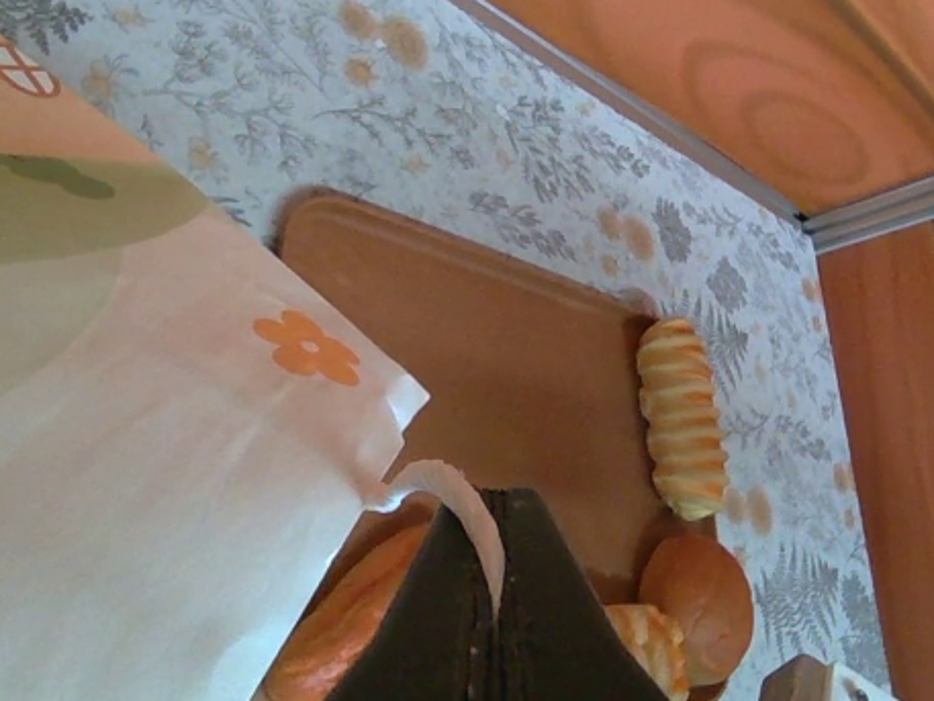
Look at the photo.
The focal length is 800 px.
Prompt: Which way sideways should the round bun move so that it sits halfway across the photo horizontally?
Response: left

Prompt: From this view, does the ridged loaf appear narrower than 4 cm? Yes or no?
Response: no

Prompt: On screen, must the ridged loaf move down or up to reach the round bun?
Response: down

